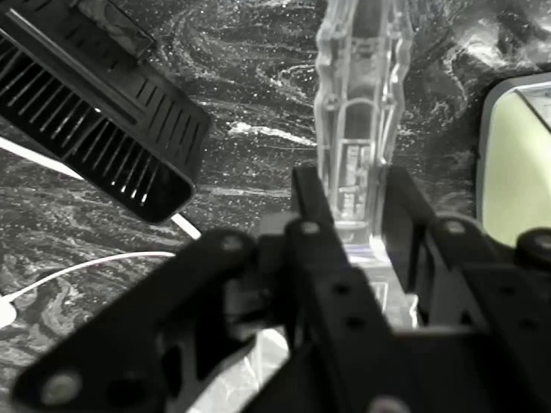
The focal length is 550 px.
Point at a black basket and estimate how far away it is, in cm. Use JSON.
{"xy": [1, 31], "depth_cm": 37.0}
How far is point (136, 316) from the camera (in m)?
0.10
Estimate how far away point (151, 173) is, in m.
0.50
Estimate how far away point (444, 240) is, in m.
0.12
